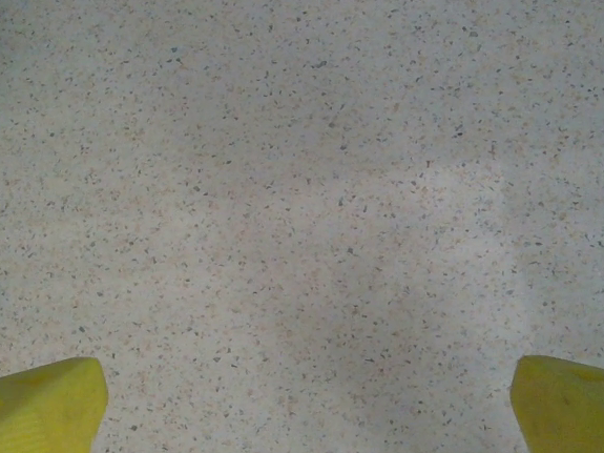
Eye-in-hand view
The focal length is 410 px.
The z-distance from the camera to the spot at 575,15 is 10.3 inches.
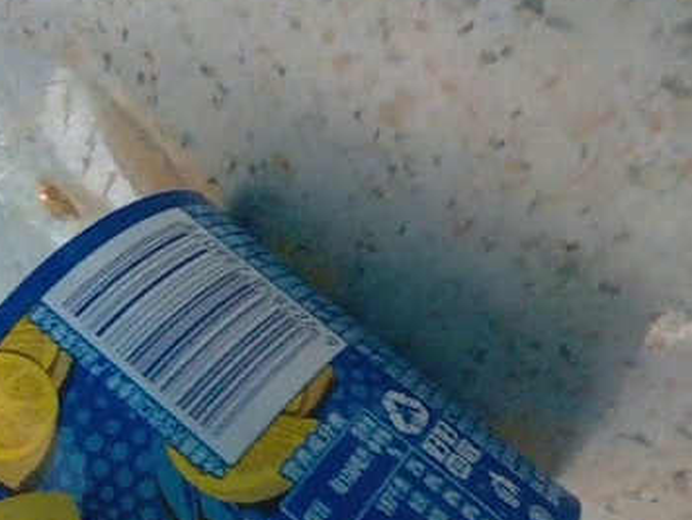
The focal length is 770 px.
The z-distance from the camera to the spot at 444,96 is 4.2 inches.
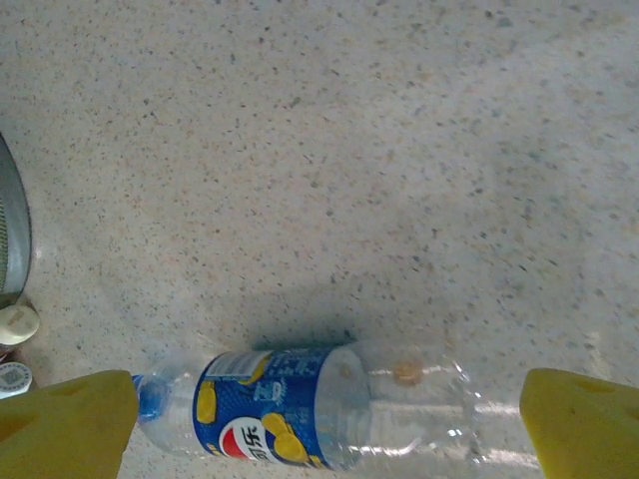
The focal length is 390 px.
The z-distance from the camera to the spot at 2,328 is 12.7 inches.
